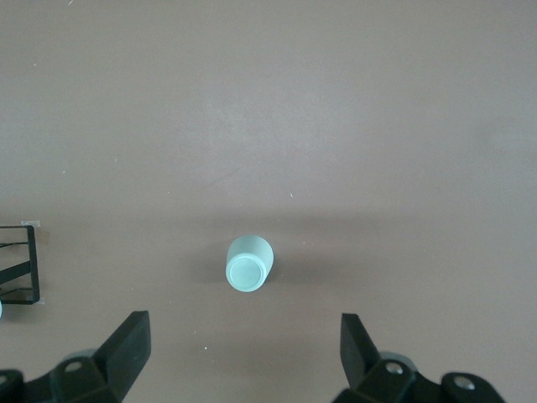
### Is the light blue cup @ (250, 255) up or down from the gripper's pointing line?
The gripper should go down.

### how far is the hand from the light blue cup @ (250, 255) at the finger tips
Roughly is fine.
Something like 29 cm.

